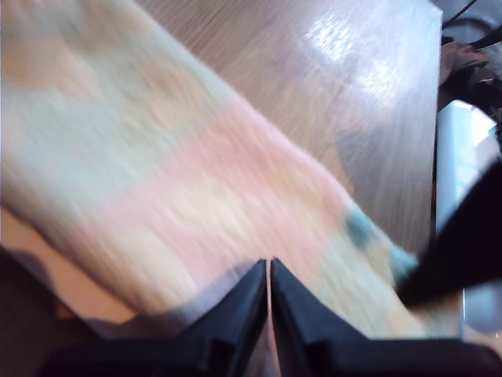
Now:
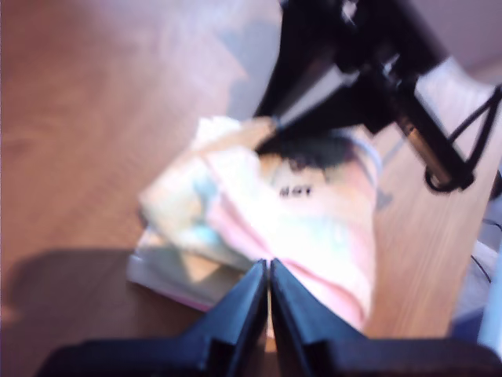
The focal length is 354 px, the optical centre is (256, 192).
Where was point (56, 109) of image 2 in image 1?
out of view
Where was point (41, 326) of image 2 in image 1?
out of view
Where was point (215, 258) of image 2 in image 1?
hidden
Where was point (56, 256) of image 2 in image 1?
out of view
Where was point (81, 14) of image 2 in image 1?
out of view
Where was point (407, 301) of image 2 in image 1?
hidden
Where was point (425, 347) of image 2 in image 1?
on the gripper
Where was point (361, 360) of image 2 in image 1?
on the gripper
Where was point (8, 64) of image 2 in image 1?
out of view
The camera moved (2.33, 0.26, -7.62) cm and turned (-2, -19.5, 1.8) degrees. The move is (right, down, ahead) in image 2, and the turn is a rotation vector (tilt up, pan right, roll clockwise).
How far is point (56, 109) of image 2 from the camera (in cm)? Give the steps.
In image 1: out of view, so can't triangulate
Depth: about 22.8 cm
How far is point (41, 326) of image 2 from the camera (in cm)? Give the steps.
In image 1: out of view, so can't triangulate
Depth: about 17.3 cm
